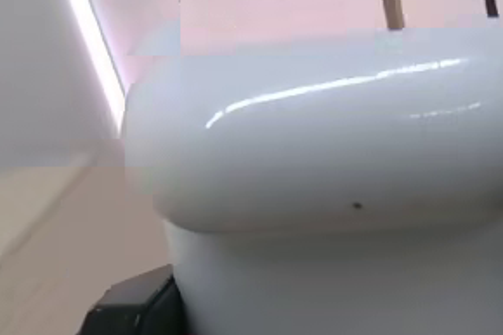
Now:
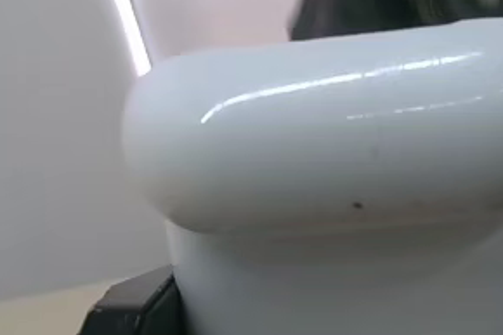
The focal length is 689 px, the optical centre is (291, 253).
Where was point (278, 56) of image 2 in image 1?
on the gripper
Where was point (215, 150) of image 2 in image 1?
moved
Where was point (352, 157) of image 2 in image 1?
moved
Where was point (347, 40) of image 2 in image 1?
on the gripper
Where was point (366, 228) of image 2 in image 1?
on the gripper
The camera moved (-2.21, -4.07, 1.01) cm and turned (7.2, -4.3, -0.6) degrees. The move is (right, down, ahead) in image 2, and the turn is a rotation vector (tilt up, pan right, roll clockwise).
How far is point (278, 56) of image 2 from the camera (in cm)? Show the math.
Match in image 1: it moves with the camera, so can't triangulate
Estimated depth ≈ 7.6 cm
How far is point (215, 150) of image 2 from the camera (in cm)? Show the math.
Match in image 1: it moved, so can't triangulate
Estimated depth ≈ 7.3 cm
